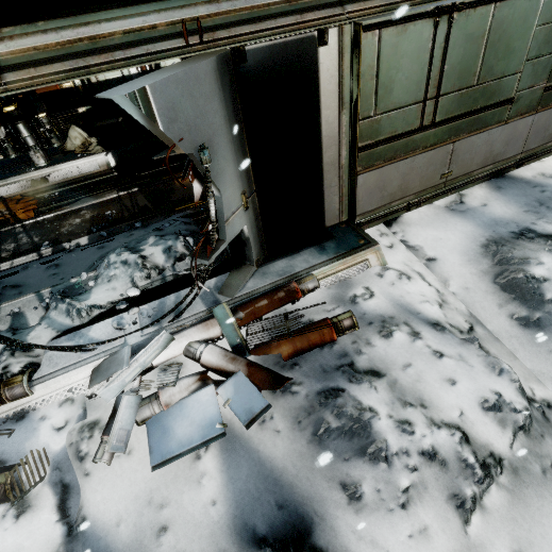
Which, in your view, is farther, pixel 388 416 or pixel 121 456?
pixel 121 456

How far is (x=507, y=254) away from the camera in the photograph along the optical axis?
15.7 feet

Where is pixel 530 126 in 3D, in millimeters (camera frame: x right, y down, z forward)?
(4433, -2634, 5794)

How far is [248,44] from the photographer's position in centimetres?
339

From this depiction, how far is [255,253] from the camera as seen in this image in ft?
15.6

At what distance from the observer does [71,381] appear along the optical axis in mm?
4032

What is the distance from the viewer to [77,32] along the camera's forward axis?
10.2ft

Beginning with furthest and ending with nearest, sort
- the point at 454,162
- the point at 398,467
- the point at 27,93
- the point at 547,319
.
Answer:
the point at 27,93
the point at 454,162
the point at 547,319
the point at 398,467

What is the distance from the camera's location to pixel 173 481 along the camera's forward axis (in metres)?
3.43

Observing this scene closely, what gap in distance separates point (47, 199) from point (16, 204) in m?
0.64

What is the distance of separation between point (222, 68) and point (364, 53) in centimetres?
174

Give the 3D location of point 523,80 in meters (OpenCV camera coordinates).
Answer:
(3.83, -3.04, 5.09)

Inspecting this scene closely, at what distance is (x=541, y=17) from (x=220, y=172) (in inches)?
199

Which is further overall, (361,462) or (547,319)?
(547,319)

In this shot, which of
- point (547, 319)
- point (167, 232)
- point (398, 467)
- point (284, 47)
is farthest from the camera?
point (167, 232)

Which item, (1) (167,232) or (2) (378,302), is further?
(1) (167,232)

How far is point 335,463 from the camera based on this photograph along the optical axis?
10.4 feet

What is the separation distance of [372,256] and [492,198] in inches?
108

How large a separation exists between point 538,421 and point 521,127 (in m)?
4.86

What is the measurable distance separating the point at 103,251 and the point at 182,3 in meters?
4.45

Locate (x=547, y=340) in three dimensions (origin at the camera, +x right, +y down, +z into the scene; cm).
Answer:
(330, 77, 421)

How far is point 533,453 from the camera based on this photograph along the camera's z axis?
327 cm

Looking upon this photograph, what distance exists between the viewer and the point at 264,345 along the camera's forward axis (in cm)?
392
